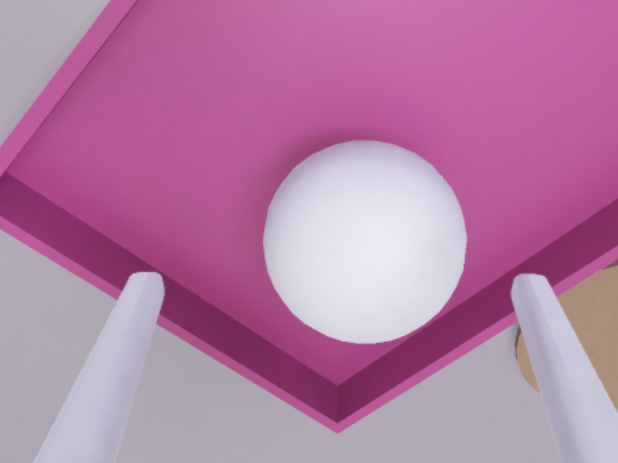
Prompt: Which one is closer to the lens, the spot at (546, 459) or the ball located at (364, 241), in this image?
Response: The ball located at (364, 241)

Prompt: How far does the ball located at (364, 241) sit from the tray located at (410, 45) in cm?
Response: 7.1 centimetres

Prompt: Need depth of the tray located at (410, 45) from the camera. Answer in cm.
Response: 20.4 centimetres

Prompt: What's the depth of the spot at (521, 188) in this frame in cm?
Response: 23.6 centimetres

